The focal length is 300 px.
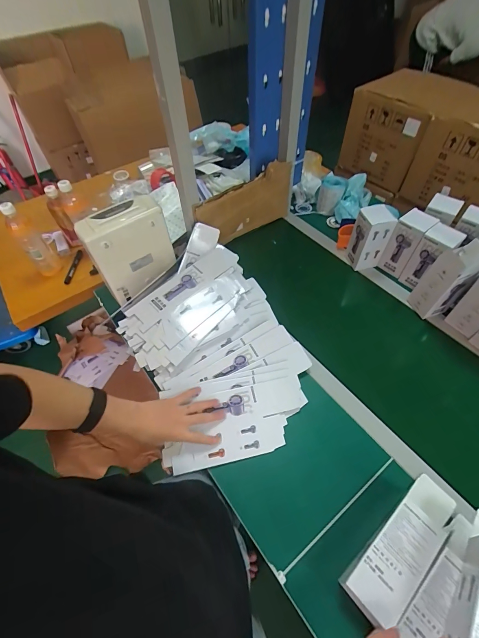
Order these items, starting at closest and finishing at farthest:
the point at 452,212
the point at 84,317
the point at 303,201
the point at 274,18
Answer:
the point at 274,18
the point at 452,212
the point at 303,201
the point at 84,317

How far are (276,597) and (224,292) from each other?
99.8 cm

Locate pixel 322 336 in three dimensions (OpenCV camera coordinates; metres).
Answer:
(0.282, 0.059, 1.018)

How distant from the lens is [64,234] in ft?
3.248

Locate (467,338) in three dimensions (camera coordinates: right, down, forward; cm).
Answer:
(55.3, 4.8, 72.8)

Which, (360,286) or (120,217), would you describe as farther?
(360,286)

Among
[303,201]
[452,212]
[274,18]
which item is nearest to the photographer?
[274,18]

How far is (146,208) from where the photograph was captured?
0.700 meters

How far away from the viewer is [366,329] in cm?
96.7

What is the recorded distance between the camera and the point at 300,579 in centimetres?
48.7

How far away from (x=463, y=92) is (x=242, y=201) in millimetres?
1005

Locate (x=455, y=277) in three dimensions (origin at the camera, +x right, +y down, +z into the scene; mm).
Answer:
(461, -89, 643)

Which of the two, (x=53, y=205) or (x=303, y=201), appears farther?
(x=303, y=201)

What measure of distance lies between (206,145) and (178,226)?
0.494 metres

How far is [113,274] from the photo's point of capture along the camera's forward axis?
2.464 ft

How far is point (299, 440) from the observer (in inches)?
24.21

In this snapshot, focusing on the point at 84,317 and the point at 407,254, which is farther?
the point at 84,317

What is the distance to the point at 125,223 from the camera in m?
0.681

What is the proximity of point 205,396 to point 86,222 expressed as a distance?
1.560 ft

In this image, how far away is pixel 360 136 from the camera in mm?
1435

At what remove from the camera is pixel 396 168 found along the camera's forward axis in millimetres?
1387

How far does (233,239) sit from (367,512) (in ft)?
2.603

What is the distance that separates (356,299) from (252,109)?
618mm
